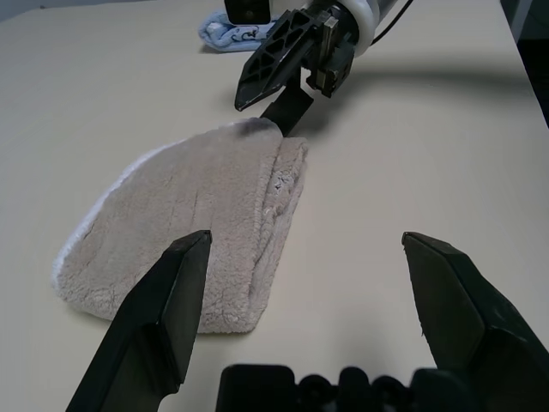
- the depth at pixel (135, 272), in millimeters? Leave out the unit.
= 212
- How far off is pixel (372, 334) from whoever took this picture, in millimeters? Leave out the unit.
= 181
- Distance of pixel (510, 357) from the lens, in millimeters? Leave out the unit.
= 69
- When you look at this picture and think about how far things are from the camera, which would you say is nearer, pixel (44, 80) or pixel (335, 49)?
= pixel (335, 49)
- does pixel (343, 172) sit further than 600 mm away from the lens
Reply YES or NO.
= NO
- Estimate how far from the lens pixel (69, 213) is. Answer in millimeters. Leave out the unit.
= 286
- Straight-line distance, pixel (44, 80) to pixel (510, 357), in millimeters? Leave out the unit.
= 644
